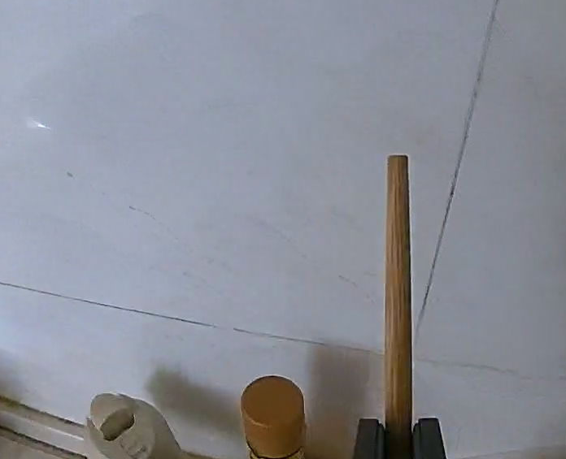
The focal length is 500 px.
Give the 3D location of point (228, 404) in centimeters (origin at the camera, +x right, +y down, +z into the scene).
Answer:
(-3.8, 11.1, 30.9)

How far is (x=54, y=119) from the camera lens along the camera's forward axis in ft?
0.781

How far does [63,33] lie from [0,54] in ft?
0.149

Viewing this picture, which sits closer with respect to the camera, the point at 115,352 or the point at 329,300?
the point at 329,300

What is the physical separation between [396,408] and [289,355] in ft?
0.559

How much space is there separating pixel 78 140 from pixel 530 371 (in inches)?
10.91

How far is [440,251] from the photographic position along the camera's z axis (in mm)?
226

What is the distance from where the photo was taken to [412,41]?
18.3 centimetres

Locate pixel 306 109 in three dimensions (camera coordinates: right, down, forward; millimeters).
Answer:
(9, -51, 209)

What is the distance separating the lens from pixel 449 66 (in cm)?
18.4

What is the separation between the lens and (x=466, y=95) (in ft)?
0.614

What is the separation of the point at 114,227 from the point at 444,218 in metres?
0.170

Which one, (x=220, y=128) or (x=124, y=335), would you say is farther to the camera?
(x=124, y=335)

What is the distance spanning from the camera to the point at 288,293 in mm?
258

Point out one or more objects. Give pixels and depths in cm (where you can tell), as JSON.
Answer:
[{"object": "brown sauce bottle", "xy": [272, 450], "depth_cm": 21.8}, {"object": "light wooden chopstick", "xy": [398, 320]}]

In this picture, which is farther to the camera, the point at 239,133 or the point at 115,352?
the point at 115,352

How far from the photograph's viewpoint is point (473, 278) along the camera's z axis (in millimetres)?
229

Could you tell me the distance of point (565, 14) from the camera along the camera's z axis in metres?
0.157
